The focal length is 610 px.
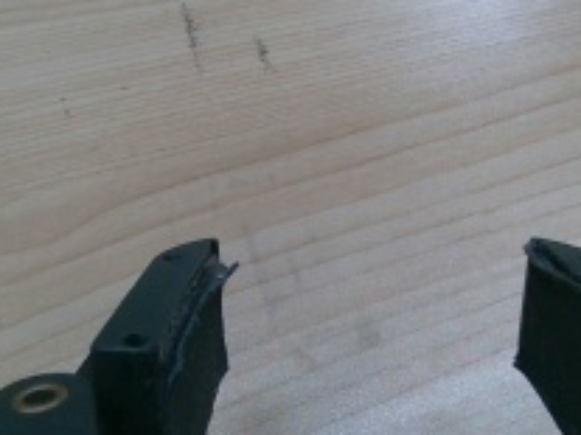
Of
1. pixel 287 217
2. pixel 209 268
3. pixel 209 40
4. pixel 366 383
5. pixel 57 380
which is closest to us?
pixel 57 380

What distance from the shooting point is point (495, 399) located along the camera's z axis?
136 mm

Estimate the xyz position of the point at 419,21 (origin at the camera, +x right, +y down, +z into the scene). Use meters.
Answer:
(0.043, -0.065, 0.203)

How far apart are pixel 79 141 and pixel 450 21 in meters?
0.124

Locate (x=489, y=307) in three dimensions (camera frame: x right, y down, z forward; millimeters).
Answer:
(49, 22, 148)

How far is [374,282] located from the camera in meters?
0.153

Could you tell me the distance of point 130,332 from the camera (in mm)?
73

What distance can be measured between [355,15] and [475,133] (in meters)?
0.061

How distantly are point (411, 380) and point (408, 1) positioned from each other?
0.132 meters

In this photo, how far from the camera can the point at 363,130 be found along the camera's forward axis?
0.587 ft

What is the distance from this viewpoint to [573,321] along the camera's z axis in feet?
0.276

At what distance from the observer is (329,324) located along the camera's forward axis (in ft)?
0.483

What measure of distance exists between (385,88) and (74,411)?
147mm

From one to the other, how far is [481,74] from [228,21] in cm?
8.4

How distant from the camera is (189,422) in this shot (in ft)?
0.261

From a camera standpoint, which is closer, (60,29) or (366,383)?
(366,383)

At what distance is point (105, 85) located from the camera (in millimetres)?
193

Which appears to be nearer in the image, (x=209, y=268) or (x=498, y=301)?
(x=209, y=268)

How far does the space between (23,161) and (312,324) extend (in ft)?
0.320

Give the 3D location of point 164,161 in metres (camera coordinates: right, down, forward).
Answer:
(-0.036, -0.016, 0.176)

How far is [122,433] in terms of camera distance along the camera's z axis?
0.234ft

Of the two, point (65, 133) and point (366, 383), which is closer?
point (366, 383)

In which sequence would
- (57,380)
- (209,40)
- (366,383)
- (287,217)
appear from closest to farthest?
(57,380) < (366,383) < (287,217) < (209,40)
